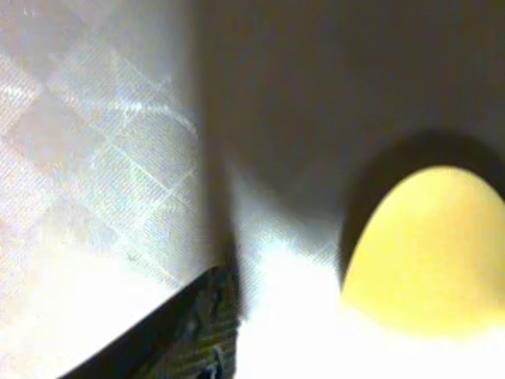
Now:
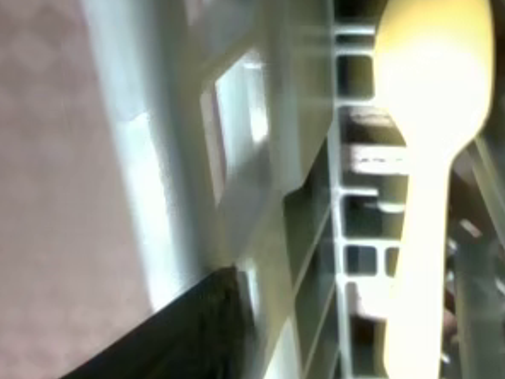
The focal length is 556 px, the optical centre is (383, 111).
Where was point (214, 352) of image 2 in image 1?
on the gripper
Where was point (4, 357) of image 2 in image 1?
out of view
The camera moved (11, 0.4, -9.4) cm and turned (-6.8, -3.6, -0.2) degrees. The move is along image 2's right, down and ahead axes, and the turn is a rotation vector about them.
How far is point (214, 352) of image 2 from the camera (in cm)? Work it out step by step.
Match in image 1: it moves with the camera, so can't triangulate
Estimated depth ≈ 8.3 cm
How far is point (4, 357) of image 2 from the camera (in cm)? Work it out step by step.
Match in image 1: out of view, so can't triangulate
Estimated depth ≈ 23.8 cm
